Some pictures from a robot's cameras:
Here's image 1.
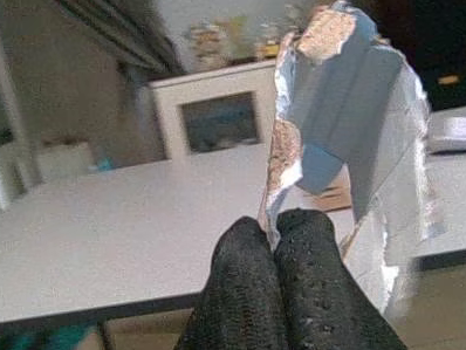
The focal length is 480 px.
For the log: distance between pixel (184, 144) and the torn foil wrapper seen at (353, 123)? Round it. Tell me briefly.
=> approx 52 in
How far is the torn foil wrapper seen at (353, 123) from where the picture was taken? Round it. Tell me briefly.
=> It's 5 in away.
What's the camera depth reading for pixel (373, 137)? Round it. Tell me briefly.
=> It's roughly 5 in from the lens.
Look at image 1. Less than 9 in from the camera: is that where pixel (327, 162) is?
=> Yes.
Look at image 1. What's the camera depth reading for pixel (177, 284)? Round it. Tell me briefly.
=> Around 20 in.
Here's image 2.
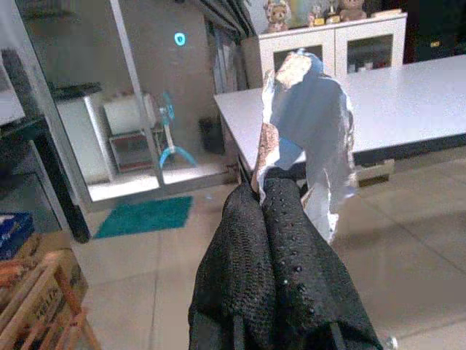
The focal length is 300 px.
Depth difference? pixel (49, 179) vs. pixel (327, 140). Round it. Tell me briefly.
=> Pixel (49, 179) is farther by 49 in.
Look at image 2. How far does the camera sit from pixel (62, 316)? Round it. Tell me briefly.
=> It's 33 in away.
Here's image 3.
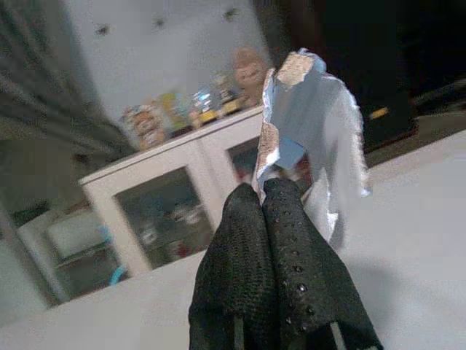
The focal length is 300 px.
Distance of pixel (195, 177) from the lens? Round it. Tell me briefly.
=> Depth: 35 in.
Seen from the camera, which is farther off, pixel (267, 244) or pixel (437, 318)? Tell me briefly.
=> Pixel (437, 318) is farther.
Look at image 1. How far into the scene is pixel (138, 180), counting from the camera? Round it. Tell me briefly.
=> About 38 in.
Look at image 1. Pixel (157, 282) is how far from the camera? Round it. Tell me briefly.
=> It's about 20 in away.
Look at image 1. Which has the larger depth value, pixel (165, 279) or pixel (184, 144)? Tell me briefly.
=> I'd go with pixel (184, 144).
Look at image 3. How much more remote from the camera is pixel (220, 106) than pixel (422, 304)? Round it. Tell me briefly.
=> Close to 34 in.
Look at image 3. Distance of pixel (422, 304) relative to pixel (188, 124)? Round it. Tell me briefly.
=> They're about 38 in apart.
